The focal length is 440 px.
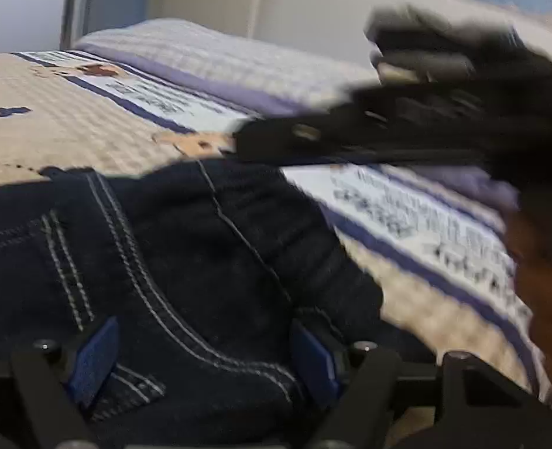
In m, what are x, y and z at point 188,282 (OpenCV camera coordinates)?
(-0.037, 0.025, 0.182)

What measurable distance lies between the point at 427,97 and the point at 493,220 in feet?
1.448

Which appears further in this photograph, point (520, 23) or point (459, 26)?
point (520, 23)

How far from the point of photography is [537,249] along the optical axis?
5.82 inches

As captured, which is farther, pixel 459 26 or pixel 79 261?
pixel 459 26

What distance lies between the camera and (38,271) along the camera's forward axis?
6.09 inches

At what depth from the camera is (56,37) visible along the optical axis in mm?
1521

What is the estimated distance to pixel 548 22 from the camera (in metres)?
1.223

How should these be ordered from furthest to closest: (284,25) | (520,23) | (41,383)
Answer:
(284,25), (520,23), (41,383)

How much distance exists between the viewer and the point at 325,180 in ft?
1.580

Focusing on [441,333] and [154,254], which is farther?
[441,333]

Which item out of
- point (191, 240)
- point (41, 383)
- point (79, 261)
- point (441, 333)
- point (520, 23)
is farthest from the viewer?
point (520, 23)

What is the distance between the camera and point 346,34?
179.7 cm

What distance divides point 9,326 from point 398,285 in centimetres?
26.0

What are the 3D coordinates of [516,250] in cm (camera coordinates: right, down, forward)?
(9.7, 1.0, 15.7)

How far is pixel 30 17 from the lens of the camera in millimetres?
1398

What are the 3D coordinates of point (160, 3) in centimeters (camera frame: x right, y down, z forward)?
(-66.3, -135.4, 237.2)

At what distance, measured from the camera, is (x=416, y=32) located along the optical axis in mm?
590

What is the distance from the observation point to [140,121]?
22.41 inches

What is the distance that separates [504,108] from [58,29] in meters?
1.859

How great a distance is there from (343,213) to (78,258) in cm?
28.6

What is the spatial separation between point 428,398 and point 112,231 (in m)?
0.150

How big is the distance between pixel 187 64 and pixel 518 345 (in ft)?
2.783
